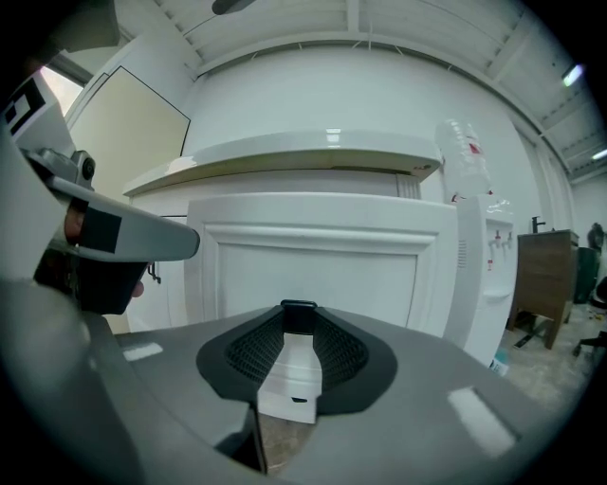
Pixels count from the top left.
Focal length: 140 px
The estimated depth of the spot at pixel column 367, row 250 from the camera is 12 centimetres.
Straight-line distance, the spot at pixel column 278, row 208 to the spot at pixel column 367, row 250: 9 centimetres.
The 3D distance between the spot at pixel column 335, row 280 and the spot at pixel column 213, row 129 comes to 141 centimetres.
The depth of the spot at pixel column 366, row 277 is 13 centimetres.
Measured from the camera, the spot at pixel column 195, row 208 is 14 centimetres away.
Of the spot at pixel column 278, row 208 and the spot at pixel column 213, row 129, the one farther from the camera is the spot at pixel column 213, row 129.
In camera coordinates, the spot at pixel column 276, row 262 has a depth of 14 centimetres.
